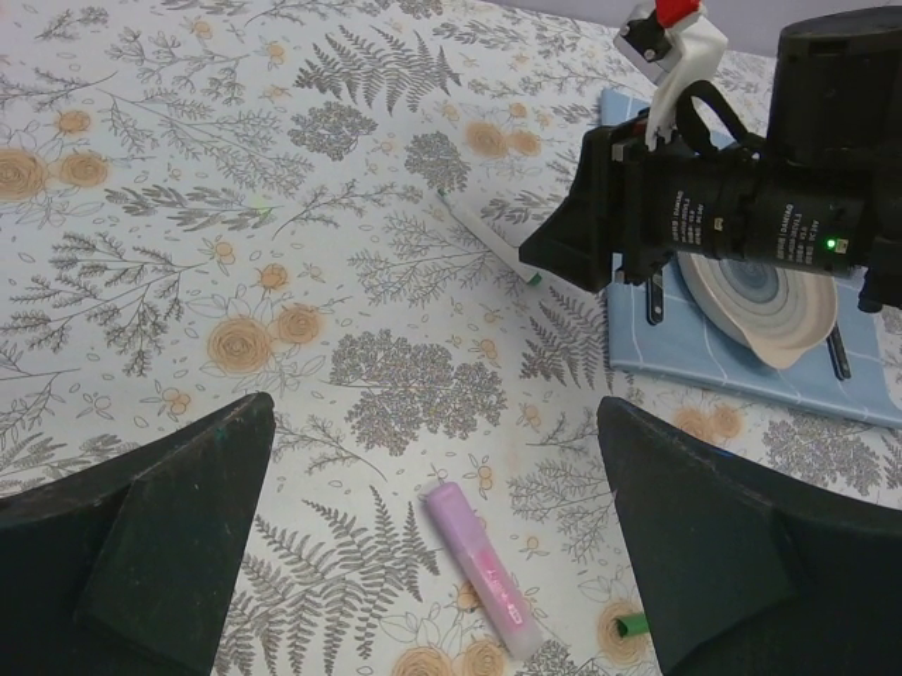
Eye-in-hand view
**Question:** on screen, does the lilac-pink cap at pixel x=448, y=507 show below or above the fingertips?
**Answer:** Below

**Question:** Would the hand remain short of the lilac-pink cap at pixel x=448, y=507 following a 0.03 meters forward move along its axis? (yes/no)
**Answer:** Yes

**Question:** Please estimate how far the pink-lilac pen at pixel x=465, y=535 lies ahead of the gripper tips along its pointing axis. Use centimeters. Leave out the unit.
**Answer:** 4.7

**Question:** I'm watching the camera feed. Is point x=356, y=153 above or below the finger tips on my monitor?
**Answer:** Above

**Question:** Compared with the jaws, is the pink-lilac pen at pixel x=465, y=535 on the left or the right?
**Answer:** right

